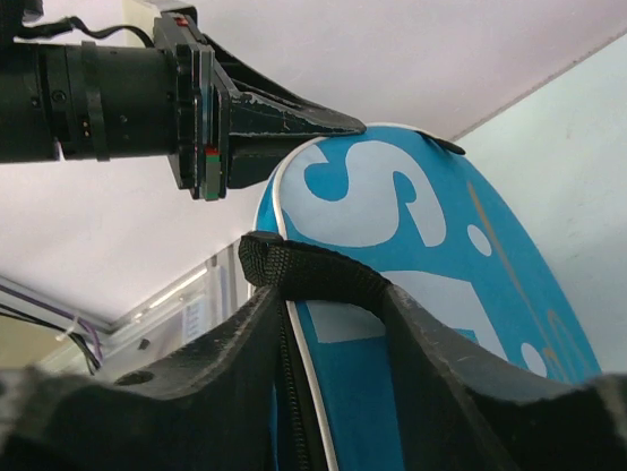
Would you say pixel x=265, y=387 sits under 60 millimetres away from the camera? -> No.
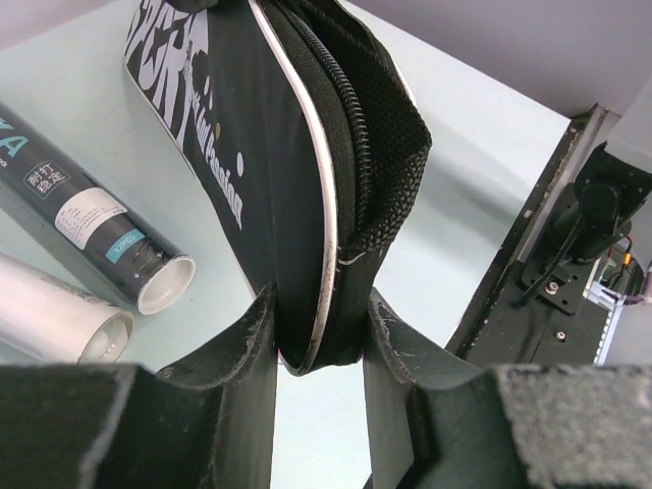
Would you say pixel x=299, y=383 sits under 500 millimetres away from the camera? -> Yes.
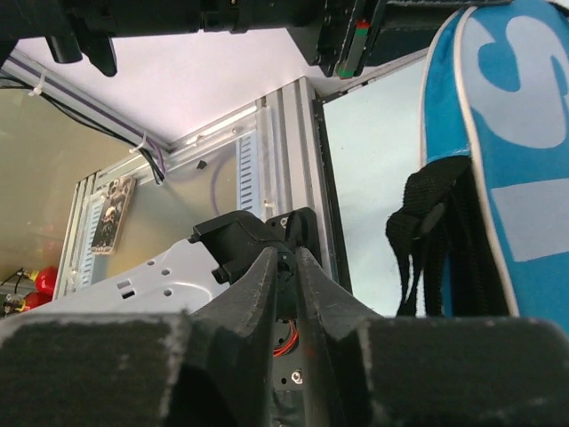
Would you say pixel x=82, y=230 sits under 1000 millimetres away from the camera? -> Yes.
